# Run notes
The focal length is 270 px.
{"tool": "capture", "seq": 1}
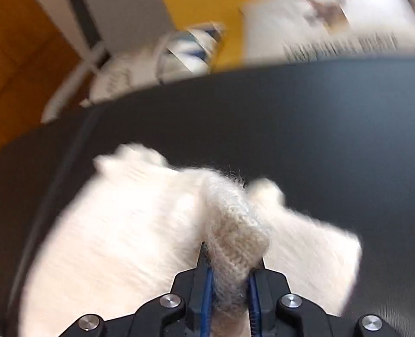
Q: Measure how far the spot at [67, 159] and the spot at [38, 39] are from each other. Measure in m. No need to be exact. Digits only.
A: 1.32
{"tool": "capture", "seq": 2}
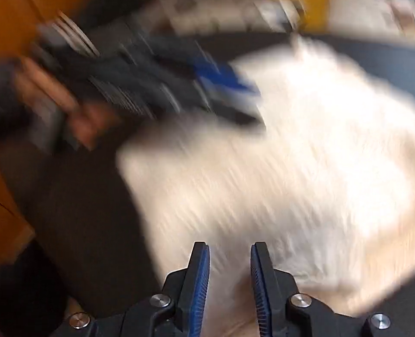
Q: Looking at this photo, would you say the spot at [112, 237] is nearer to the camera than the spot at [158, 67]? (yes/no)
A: No
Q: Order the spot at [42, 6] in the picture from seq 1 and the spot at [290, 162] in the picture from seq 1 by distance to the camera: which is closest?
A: spot at [290, 162] in the picture from seq 1
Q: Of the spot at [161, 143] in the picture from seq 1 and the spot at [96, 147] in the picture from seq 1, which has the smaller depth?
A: spot at [161, 143] in the picture from seq 1
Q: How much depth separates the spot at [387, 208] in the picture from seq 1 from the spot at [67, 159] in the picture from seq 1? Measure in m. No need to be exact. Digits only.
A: 0.30
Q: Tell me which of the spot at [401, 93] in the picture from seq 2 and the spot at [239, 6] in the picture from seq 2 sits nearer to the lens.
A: spot at [401, 93] in the picture from seq 2
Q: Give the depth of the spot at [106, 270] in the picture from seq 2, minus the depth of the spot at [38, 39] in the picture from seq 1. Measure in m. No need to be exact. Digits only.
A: -1.01
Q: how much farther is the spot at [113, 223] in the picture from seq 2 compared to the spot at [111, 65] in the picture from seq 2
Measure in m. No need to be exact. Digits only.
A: 0.10
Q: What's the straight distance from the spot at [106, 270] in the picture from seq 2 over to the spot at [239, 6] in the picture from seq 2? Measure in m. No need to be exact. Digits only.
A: 0.87
